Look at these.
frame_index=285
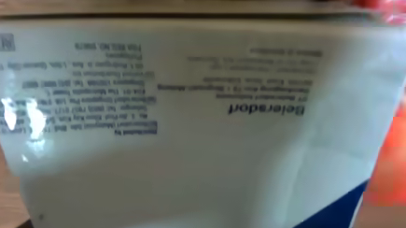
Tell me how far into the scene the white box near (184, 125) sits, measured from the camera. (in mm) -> 55 millimeters.
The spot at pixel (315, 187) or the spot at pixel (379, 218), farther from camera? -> The spot at pixel (379, 218).
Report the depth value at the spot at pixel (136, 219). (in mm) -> 62 millimeters.
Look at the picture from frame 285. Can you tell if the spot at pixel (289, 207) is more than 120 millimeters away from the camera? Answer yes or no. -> No.
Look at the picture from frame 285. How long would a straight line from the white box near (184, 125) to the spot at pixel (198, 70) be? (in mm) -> 11 millimeters.
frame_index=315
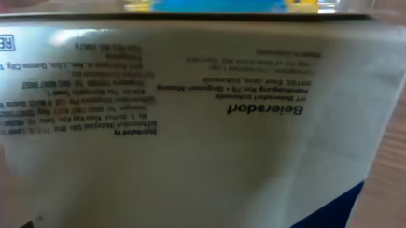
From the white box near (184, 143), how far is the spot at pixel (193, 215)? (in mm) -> 18 millimeters.
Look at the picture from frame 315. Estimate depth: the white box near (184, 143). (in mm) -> 55 millimeters.
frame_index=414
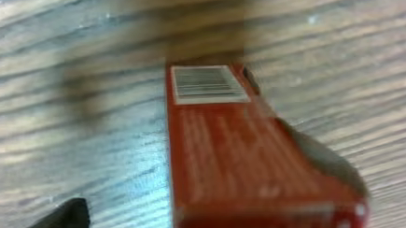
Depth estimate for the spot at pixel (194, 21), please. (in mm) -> 101 millimeters.
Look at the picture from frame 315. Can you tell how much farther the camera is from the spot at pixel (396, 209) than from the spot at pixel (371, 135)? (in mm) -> 117 millimeters.
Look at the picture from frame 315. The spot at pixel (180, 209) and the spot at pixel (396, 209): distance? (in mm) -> 162 millimeters.
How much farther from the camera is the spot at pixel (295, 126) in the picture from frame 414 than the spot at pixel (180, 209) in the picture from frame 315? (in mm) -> 61 millimeters.
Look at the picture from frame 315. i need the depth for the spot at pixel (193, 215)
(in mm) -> 63 millimeters.
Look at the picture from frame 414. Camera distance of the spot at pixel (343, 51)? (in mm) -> 112 millimeters.
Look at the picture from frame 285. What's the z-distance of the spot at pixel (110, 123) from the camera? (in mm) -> 53 millimeters.
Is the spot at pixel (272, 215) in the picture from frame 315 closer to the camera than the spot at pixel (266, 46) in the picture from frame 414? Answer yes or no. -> Yes.
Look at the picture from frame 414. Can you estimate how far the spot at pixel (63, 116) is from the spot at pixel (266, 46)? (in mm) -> 78 millimeters.
